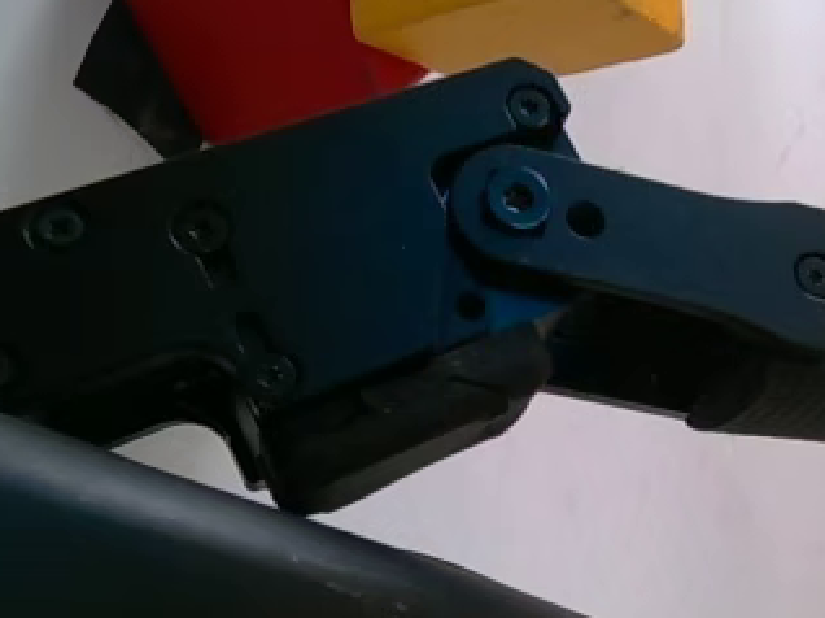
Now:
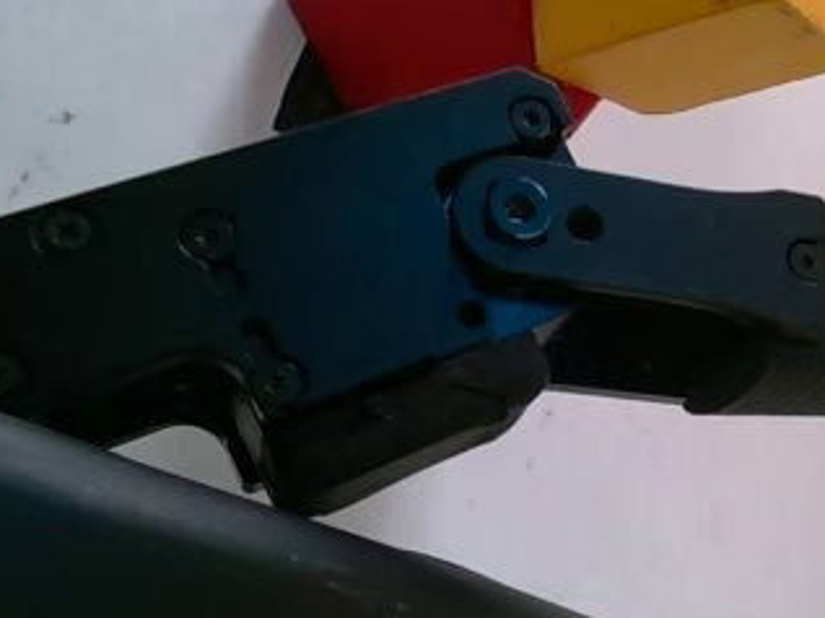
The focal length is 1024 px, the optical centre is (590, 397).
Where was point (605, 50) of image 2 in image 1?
[421, 22]
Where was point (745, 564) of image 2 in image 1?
[602, 540]
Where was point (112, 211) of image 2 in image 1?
on the gripper
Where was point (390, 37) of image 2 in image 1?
out of view
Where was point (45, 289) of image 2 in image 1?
on the gripper
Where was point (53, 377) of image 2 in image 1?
on the gripper
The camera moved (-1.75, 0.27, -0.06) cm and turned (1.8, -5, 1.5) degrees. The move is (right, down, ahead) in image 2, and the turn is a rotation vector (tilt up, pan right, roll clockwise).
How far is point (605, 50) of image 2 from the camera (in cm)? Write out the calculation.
In image 1: (421, 22)
Lens distortion: small
With the camera's turn undone = (421, 22) rotated by (-1.8, 5, -1.5) degrees = (504, 65)
Parallax in x = 504 − 605 = -101 px
Pixels from centre = 504 − 590 = -86 px
Depth = (focal length × move right − pixels from centre × move ahead) / parallax = (1024 × (-1.75) − (-86) × (-0.06)) / (-101) = (-1792 − 5.16) / (-101) = -1797.16 / (-101) = 17.8 cm
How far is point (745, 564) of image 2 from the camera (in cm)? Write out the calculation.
In image 1: (602, 540)
Lens distortion: small
With the camera's turn undone = (602, 540) rotated by (-1.8, 5, -1.5) degrees = (696, 572)
Parallax in x = 696 − 745 = -49 px
Pixels from centre = 696 − 590 = 106 px
Depth = (focal length × move right − pixels from centre × move ahead) / parallax = (1024 × (-1.75) − 106 × (-0.06)) / (-49) = (-1792 − (-6.36)) / (-49) = -1785.64 / (-49) = 36.4 cm
